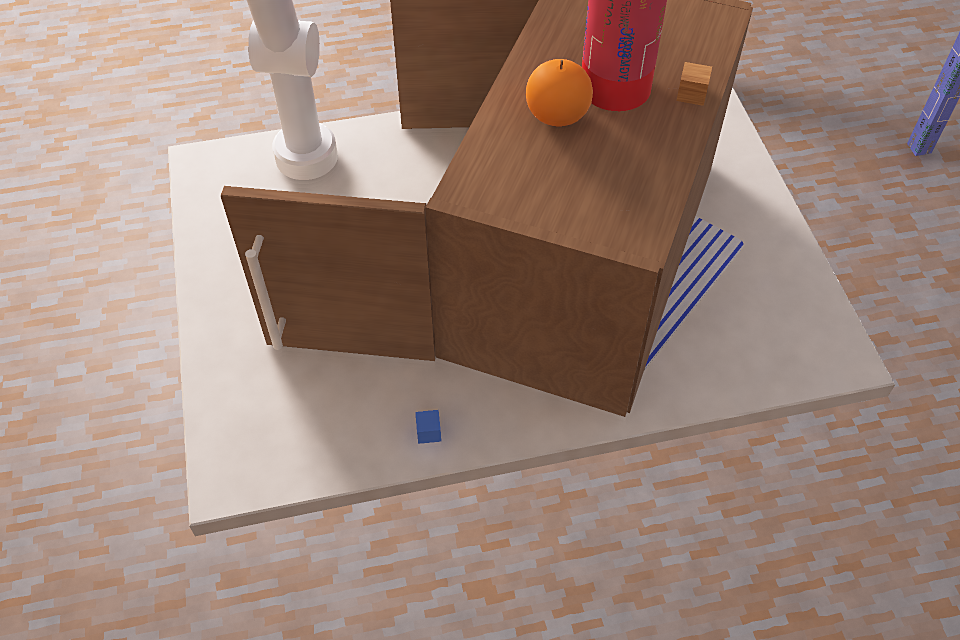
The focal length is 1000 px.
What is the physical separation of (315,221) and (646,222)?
0.326m

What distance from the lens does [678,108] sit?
41.56 inches

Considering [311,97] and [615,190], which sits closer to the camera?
[615,190]

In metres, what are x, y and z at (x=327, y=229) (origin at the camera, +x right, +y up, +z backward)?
(-0.153, 0.091, -1.008)

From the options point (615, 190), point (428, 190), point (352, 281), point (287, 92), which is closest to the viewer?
point (615, 190)

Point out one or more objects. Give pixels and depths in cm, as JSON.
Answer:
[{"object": "block", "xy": [428, 426], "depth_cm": 110.5}]

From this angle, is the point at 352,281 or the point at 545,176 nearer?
the point at 545,176

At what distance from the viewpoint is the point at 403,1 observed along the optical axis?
1.238m

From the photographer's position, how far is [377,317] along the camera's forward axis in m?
1.123

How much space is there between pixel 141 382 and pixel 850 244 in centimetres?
164.1

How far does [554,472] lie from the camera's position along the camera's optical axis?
201.9 cm

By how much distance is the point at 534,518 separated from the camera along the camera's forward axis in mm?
1961

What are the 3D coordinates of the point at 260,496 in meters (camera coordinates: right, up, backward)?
(-0.237, -0.191, -1.085)

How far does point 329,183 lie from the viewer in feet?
4.442

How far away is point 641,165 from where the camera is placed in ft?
3.305

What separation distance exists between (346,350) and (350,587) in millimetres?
840

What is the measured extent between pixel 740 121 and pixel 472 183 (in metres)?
0.588

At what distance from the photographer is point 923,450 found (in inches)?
80.54
